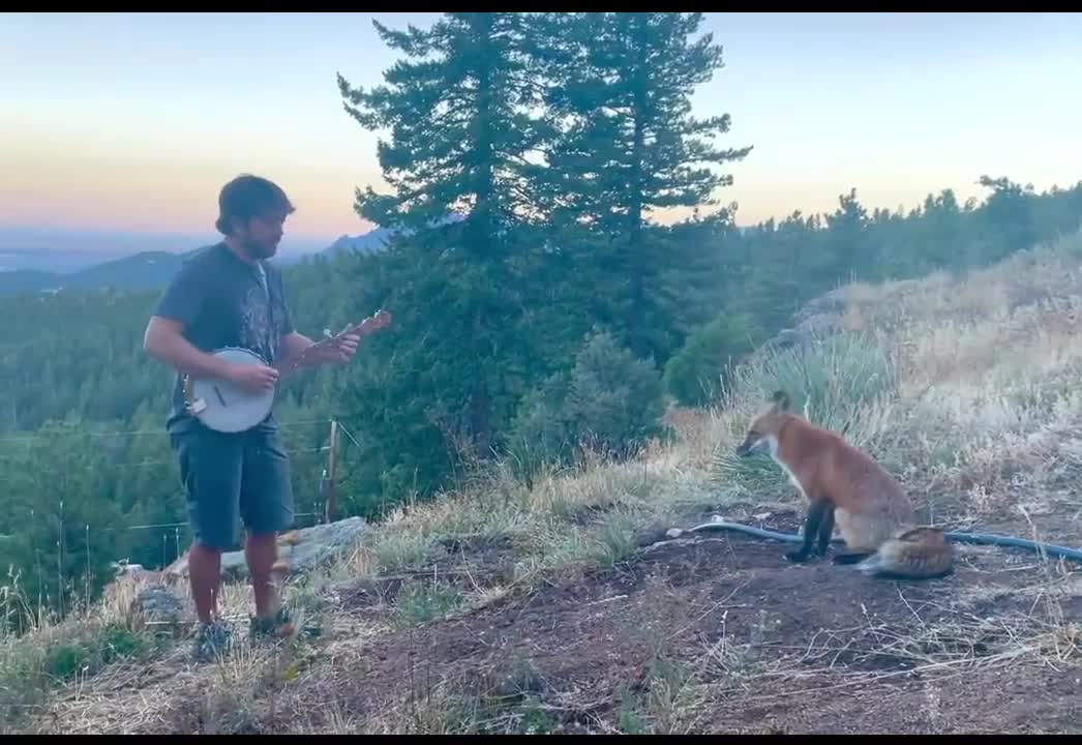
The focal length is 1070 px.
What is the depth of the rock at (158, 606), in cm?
633.2
